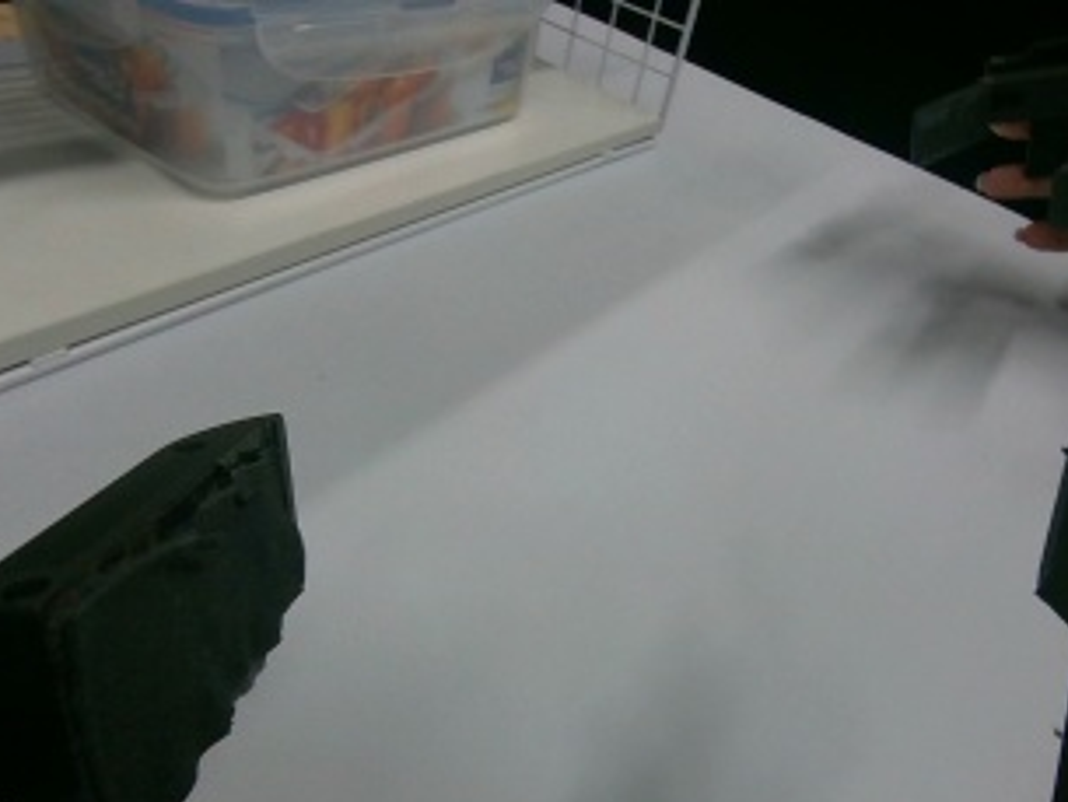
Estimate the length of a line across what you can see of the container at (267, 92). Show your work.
Real span ~ 18.9 cm
Edges: (61, 98), (519, 98)
Span in the image = 519 - 61 = 458 px
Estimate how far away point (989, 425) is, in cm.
30.7
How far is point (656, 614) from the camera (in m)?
0.201
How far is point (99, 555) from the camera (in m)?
0.060
